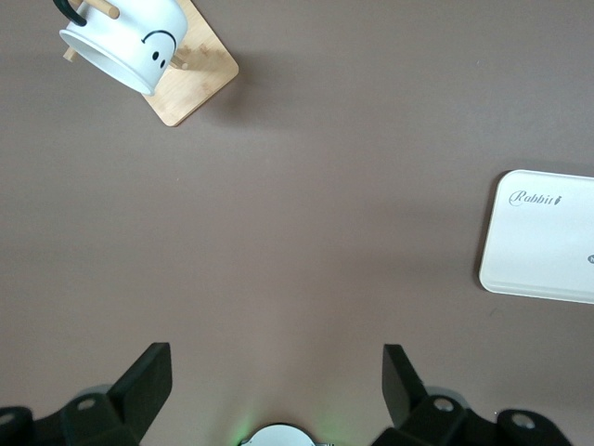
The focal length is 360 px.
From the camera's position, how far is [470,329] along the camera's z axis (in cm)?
67.0

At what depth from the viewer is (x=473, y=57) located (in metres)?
0.586

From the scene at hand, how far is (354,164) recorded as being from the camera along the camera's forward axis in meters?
0.627

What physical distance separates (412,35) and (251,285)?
513 millimetres

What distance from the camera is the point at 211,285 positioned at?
68.1cm

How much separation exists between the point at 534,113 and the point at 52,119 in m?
0.837

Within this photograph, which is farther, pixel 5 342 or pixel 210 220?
pixel 5 342

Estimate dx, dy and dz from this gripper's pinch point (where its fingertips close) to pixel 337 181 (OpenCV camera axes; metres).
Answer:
(0.076, -0.142, 0.469)

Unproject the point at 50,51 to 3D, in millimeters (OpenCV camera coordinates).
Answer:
(-432, -304, 617)

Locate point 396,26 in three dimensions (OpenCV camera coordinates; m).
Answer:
(0.158, -0.328, 0.584)

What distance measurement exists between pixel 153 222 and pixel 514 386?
0.754 m

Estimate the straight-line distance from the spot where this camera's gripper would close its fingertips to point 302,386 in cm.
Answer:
60.3

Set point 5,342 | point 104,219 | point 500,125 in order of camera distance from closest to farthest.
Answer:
point 500,125 → point 104,219 → point 5,342

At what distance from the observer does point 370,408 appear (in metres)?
0.712

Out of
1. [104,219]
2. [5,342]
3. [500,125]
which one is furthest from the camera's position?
[5,342]

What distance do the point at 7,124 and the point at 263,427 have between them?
2.468ft

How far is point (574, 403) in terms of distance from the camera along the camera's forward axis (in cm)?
68.8

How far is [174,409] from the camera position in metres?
0.735

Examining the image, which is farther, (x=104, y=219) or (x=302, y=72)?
(x=104, y=219)

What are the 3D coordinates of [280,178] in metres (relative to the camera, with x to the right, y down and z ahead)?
(-0.034, -0.085, 0.638)

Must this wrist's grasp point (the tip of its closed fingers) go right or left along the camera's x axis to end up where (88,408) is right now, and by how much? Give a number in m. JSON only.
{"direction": "left", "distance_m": 0.050}

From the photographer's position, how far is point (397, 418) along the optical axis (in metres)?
0.125

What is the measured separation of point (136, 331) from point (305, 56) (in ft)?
1.975

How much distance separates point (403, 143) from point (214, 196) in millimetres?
344

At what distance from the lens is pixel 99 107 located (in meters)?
0.631

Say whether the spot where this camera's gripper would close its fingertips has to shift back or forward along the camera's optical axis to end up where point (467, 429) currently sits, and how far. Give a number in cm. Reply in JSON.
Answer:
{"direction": "back", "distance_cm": 6.6}
